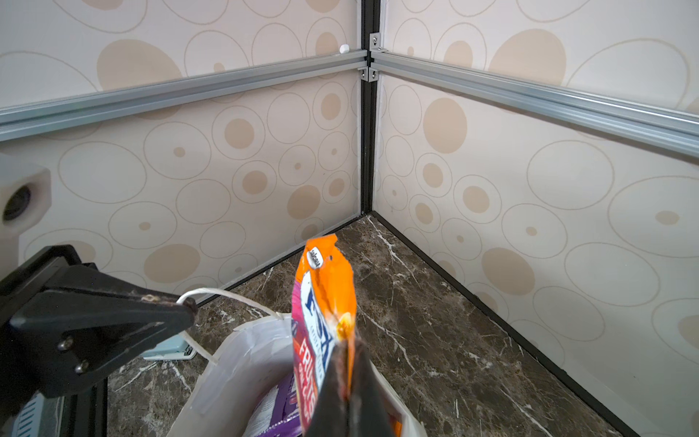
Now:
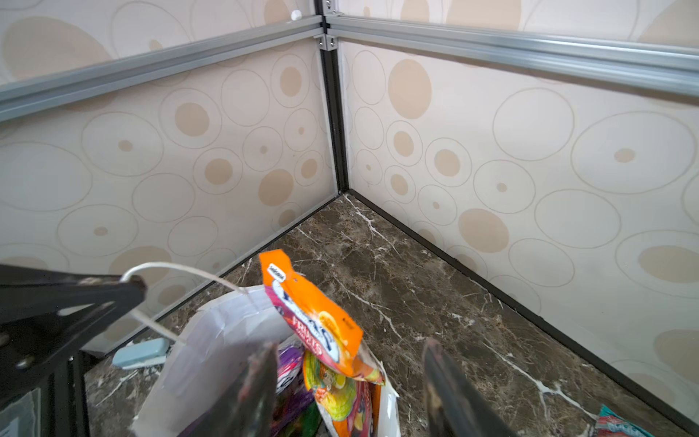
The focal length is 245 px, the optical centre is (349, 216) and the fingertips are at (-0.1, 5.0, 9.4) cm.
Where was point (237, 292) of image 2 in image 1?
[273, 317]
